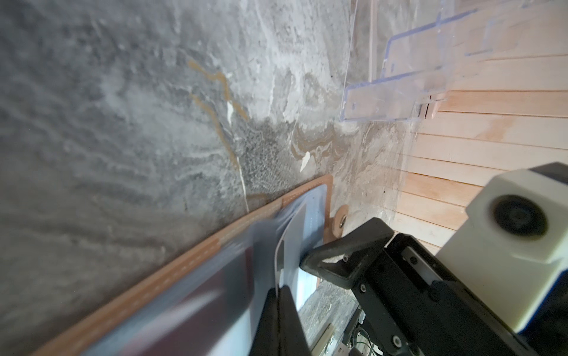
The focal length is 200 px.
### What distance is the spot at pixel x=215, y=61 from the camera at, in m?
roughly 0.065 metres

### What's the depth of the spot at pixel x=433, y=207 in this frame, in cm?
roughly 63.8 centimetres

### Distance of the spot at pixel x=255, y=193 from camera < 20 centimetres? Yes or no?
yes

